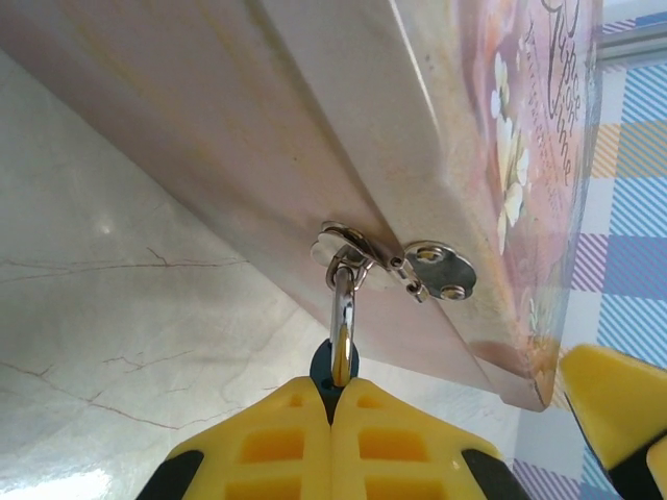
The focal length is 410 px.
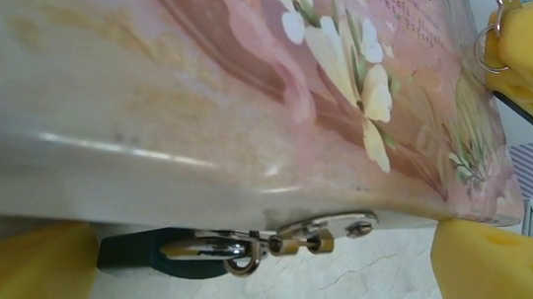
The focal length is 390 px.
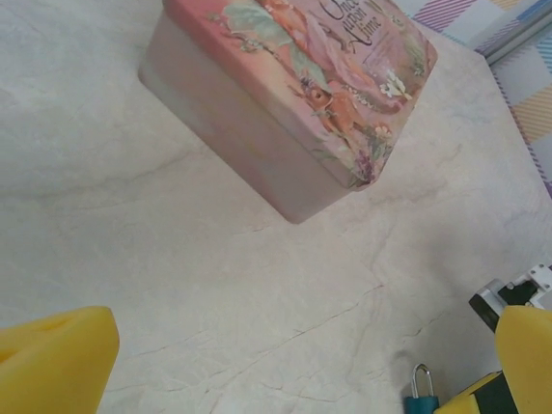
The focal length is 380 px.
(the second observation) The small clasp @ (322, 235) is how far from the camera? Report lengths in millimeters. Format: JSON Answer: {"result_mm": 70}
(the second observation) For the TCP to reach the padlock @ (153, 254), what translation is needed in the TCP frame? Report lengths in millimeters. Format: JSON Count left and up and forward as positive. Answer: {"left_mm": 27, "up_mm": -3, "forward_mm": -1}
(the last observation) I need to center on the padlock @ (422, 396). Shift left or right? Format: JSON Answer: {"result": "right"}
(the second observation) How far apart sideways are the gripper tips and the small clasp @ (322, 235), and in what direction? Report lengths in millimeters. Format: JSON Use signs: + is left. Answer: {"left_mm": -10}
